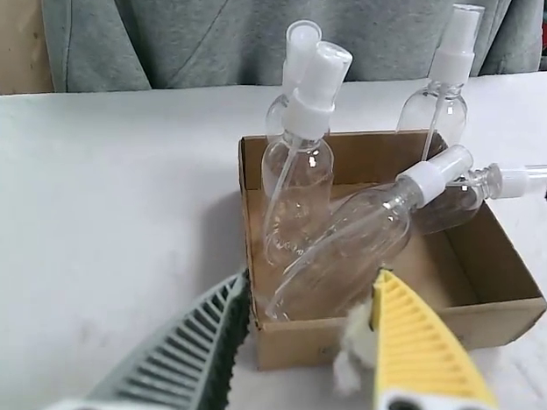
the point at (247, 66) depth estimate (inches): 18.2
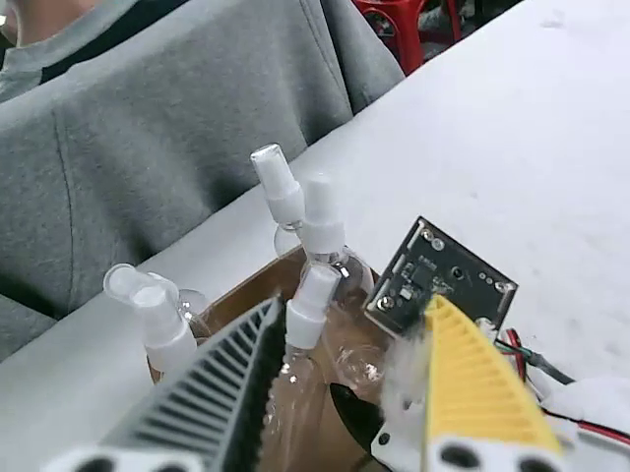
the point at (157, 305) depth estimate (inches): 8.4
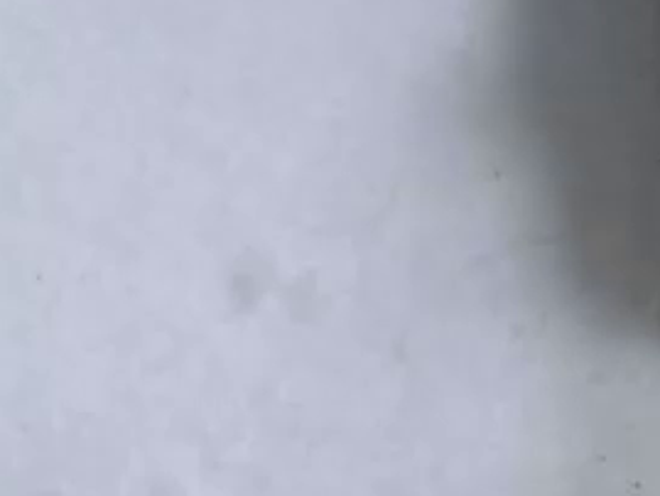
the point at (121, 57) depth estimate (inches): 11.1
